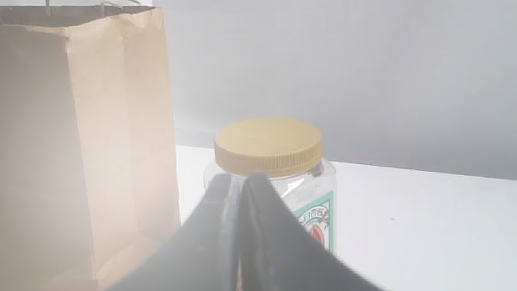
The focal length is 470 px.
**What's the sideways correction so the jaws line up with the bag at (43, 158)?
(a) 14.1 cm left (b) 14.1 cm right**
a

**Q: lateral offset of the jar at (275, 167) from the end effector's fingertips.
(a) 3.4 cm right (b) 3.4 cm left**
a

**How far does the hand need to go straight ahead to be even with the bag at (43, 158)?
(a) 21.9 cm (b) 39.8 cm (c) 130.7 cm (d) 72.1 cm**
a

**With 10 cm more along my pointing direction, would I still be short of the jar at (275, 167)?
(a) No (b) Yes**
b

